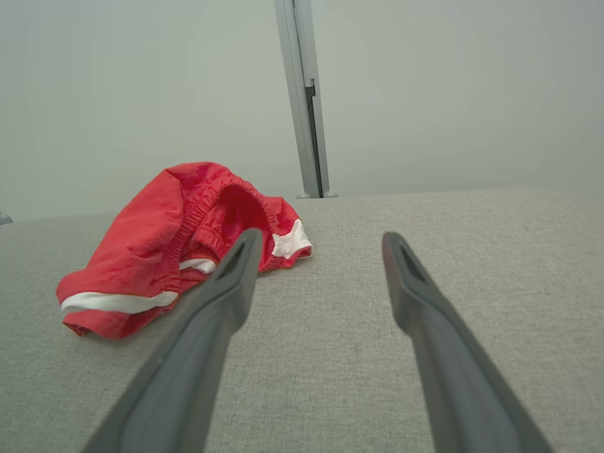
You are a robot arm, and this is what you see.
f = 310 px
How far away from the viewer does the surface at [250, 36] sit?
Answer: Around 60.4 centimetres.
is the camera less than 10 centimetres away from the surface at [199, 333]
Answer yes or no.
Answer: yes
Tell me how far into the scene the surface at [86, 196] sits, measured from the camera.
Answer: I'd say 88.4 centimetres.
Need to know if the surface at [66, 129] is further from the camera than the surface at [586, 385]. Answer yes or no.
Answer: yes
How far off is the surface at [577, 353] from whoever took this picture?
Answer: The depth is 18.4 centimetres.
